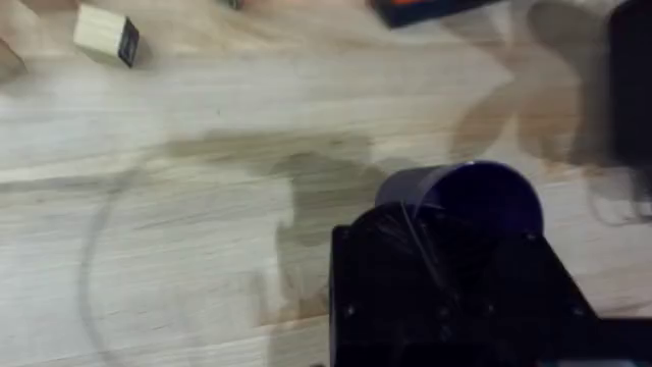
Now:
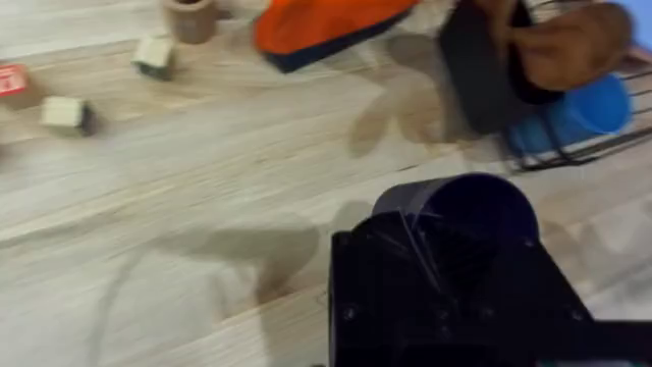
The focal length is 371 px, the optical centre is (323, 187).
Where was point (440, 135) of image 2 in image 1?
[567, 152]
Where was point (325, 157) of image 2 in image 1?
[417, 152]
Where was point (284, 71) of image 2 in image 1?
[390, 26]
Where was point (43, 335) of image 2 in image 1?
[50, 304]
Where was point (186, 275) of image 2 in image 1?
[223, 267]
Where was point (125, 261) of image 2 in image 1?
[155, 236]
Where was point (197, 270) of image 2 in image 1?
[236, 263]
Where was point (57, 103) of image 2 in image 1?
[96, 18]
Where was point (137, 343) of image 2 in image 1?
[155, 333]
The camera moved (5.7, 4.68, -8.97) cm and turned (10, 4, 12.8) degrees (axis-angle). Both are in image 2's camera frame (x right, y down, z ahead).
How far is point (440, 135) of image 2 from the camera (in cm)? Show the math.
Same point in image 1: (567, 152)
Lens distortion: small
Without the rotation = (567, 152) rotated by (-10, -4, -12.8) degrees = (523, 169)
Shift in x = 523 - 440 = 83 px
Pixels from centre = 523 - 323 = 200 px
Depth = (focal length * move right - pixels from centre * move ahead) / shift = (371 * 5.7 - 200 * (-8.97)) / 83 = (2114.7 - (-1794)) / 83 = 3908.7 / 83 = 47.1 cm
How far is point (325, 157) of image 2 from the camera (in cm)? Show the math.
Same point in image 1: (417, 152)
Lens distortion: small
Without the rotation = (417, 152) rotated by (-10, -4, -12.8) degrees = (387, 200)
Shift in x = 387 - 325 = 62 px
Pixels from centre = 387 - 323 = 64 px
Depth = (focal length * move right - pixels from centre * move ahead) / shift = (371 * 5.7 - 64 * (-8.97)) / 62 = (2114.7 - (-574.08)) / 62 = 2688.78 / 62 = 43.4 cm
